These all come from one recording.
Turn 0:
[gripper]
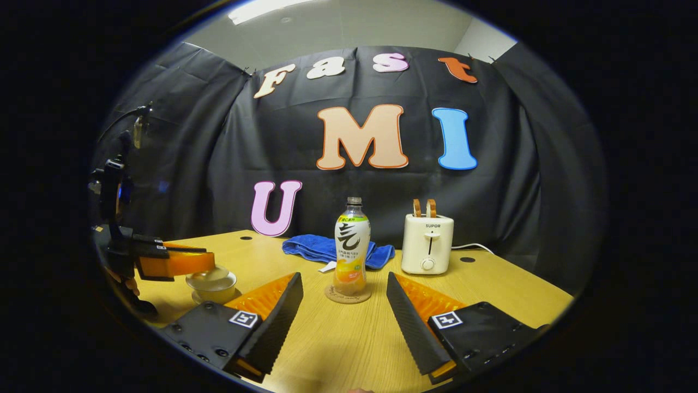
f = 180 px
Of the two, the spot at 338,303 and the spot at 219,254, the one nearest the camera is the spot at 338,303.
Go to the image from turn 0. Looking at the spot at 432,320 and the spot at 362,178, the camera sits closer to the spot at 432,320.
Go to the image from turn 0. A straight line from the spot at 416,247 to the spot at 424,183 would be 347 mm long.
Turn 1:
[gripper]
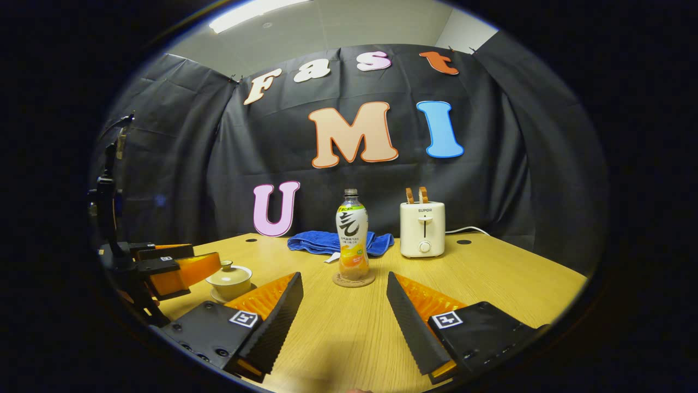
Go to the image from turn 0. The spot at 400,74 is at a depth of 650 mm.
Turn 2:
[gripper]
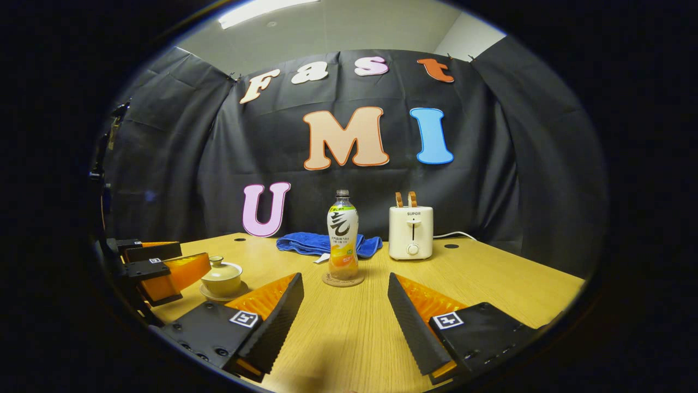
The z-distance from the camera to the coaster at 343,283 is 353 mm.
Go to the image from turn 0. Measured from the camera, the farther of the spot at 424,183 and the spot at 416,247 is the spot at 424,183.
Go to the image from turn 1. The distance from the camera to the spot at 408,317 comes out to 82 mm.
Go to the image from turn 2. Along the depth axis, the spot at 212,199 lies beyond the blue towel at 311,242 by 204 mm.
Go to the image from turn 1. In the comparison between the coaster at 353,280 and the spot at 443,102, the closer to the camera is the coaster at 353,280.
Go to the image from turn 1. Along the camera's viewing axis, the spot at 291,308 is 101 mm out.
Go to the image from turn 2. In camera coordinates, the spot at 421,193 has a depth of 716 mm.
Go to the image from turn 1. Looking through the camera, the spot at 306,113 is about 755 mm away.
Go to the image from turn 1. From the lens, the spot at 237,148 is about 856 mm away.
